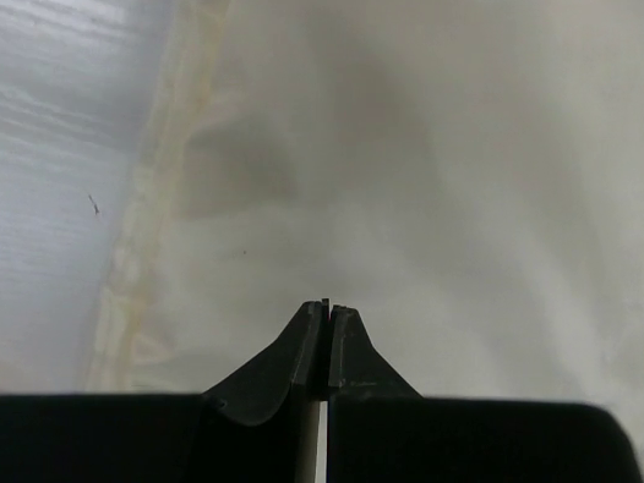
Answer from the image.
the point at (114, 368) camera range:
19.9cm.
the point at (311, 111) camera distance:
17.0cm.
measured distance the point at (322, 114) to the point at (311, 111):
0.4cm.
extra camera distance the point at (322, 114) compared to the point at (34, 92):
2.4cm.
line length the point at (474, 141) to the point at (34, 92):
15.2cm.
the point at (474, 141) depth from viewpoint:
19.1cm.
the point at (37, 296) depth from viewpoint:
17.7cm.
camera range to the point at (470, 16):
16.8cm.
